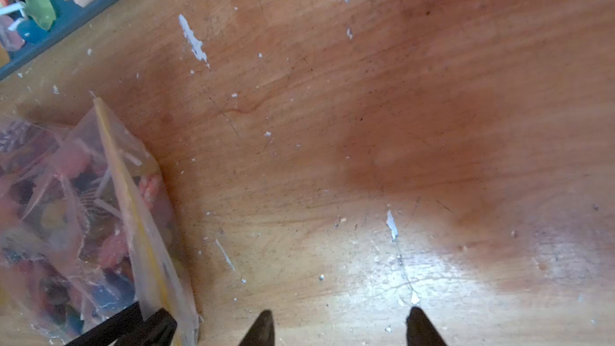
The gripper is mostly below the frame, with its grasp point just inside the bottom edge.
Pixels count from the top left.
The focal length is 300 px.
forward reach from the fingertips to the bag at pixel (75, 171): 10.7 centimeters
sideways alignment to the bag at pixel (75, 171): left 17.8 centimeters
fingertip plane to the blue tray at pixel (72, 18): 13.2 centimeters
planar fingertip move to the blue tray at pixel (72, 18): left 16.6 centimeters and up 7.6 centimeters
